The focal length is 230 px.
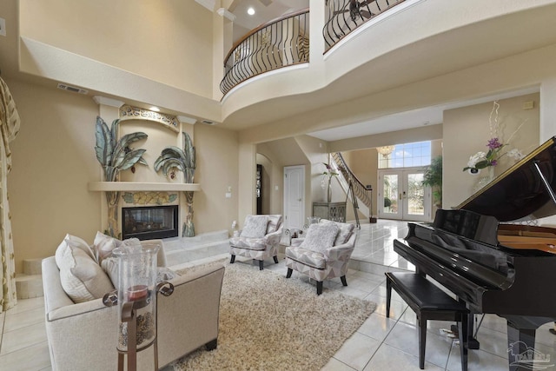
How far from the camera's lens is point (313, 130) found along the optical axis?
187 inches

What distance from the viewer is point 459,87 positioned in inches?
119

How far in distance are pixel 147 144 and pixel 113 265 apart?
3.43 m

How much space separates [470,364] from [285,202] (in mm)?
5893

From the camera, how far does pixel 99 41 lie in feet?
13.4

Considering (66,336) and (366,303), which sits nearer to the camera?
(66,336)

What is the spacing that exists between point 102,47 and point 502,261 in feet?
19.7

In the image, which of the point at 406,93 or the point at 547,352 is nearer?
the point at 547,352

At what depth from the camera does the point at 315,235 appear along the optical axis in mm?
3596

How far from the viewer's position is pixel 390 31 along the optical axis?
2559mm

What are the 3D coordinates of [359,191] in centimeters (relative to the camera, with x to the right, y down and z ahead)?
(308, 23, 882)

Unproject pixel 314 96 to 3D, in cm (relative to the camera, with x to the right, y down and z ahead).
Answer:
(61, -148, 385)

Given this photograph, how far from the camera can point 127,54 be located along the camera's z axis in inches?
173

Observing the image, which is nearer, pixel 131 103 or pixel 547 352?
pixel 547 352

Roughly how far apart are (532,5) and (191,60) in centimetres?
547

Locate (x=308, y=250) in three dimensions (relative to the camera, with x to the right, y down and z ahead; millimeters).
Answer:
(459, 969, 3465)

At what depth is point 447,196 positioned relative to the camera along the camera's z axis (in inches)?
178

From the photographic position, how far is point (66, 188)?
374 cm

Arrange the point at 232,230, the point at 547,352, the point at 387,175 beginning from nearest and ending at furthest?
1. the point at 547,352
2. the point at 232,230
3. the point at 387,175

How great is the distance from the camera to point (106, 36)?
4.14 m

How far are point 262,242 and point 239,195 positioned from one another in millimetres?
2406

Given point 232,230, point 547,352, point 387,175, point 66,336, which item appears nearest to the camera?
point 66,336

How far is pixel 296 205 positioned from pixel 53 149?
556 centimetres
